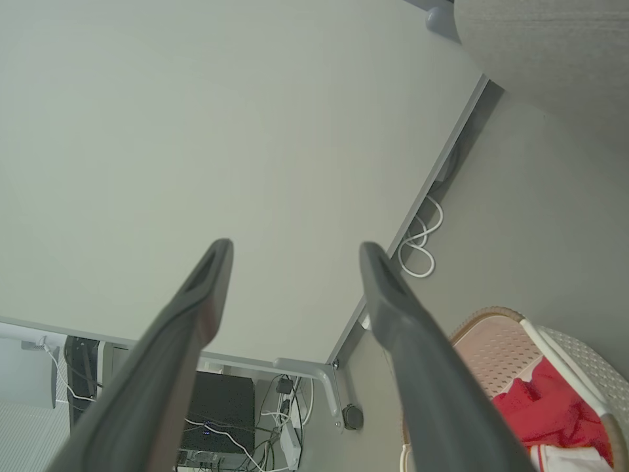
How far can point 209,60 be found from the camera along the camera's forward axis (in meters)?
0.563

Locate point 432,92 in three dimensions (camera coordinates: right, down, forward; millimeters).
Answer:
(241, -293, 658)

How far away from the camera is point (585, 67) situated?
212mm

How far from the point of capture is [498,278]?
60.8cm

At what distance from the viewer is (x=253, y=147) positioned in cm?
65.4

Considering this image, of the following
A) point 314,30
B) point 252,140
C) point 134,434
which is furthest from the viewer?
point 252,140

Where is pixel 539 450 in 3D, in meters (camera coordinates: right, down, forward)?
(0.262, 0.250, 0.370)

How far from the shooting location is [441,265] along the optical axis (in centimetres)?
75.7

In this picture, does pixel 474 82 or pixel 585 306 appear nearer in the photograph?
pixel 585 306

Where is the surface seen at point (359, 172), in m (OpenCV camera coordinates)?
(0.099, -0.141, 0.719)

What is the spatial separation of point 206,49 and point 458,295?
2.259 feet

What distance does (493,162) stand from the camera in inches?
26.83

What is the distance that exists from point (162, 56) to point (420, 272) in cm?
73.2

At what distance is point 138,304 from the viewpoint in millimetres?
806

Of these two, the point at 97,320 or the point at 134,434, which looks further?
the point at 97,320

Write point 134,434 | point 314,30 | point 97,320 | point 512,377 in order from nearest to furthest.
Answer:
point 134,434 → point 512,377 → point 314,30 → point 97,320

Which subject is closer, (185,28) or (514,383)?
(514,383)

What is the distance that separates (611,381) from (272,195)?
0.610m

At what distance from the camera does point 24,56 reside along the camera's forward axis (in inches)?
20.04

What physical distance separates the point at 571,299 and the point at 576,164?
0.708 feet

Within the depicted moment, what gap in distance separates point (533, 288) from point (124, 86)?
0.798 m

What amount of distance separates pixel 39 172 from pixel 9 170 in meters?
0.060

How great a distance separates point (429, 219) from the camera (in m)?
0.833
